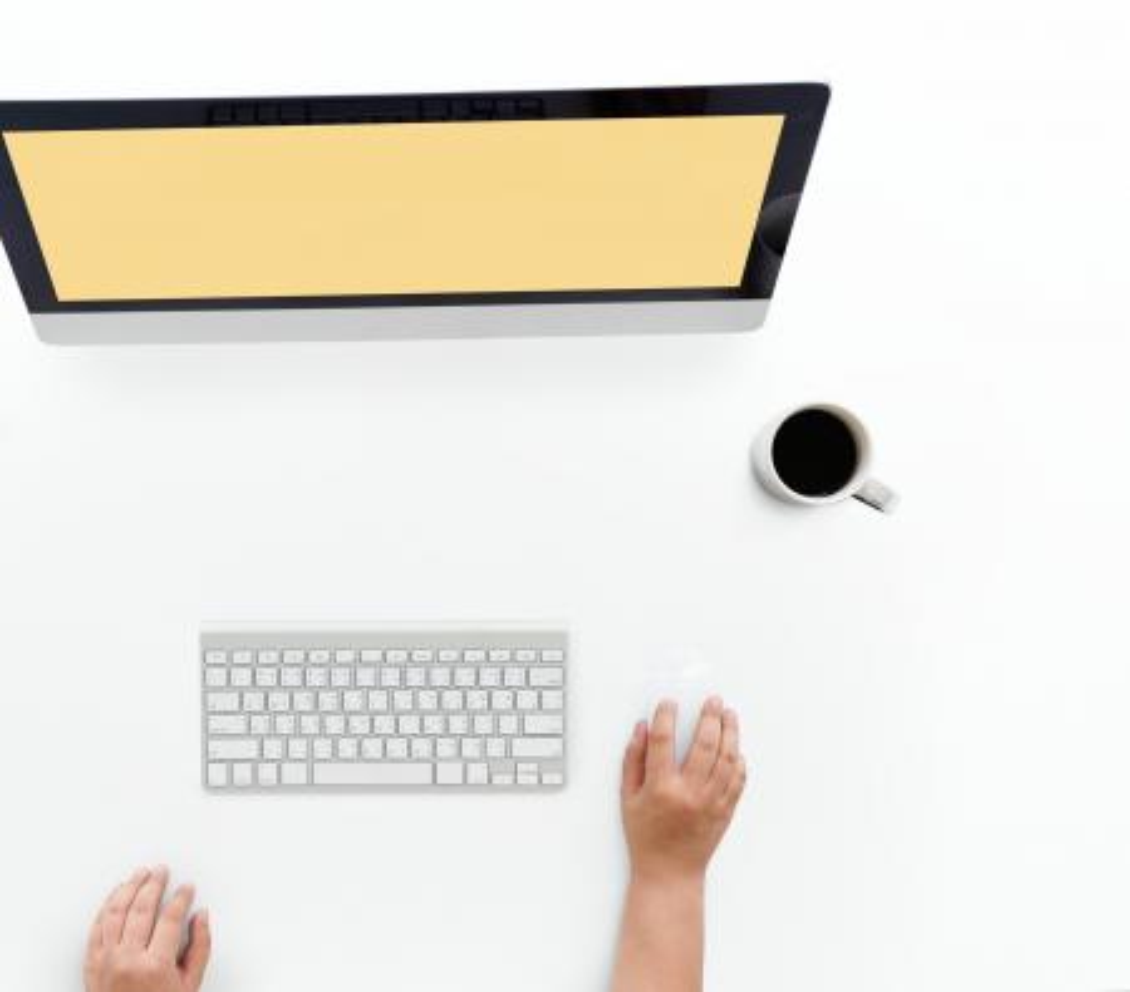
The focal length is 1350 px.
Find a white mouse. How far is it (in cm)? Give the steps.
Position in the image: (684, 696)
Edge pixels: (676, 762), (681, 666)
Apparent size = sqrt((681 - 676)^2 + (762 - 666)^2) = 96 px
Actual size ≈ 7.3 cm
Distance = focal length * actual size / apparent size = 1350 * 7.3 / 96 = 102.7 cm
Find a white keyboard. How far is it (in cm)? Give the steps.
Position in the image: (382, 709)
Edge pixels: (204, 709), (563, 706)
Apparent size = sqrt((563 - 204)^2 + (709 - 706)^2) = 359 px
Actual size ≈ 27.2 cm
Distance = focal length * actual size / apparent size = 1350 * 27.2 / 359 = 102.3 cm
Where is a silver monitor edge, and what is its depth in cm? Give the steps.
Position in the image: (400, 320)
Edge pixels: (38, 330), (767, 310)
Apparent size = sqrt((767 - 38)^2 + (330 - 310)^2) = 729 px
Actual size ≈ 53.2 cm
Distance = focal length * actual size / apparent size = 1350 * 53.2 / 729 = 98.5 cm
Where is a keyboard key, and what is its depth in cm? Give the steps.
Position in the image: (372, 774)
Edge pixels: (315, 774), (430, 774)
Apparent size = 430 - 315 = 115 px
Actual size ≈ 8.7 cm
Distance = focal length * actual size / apparent size = 1350 * 8.7 / 115 = 102.1 cm
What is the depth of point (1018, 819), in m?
1.040
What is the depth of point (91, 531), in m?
1.022
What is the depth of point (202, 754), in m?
1.026
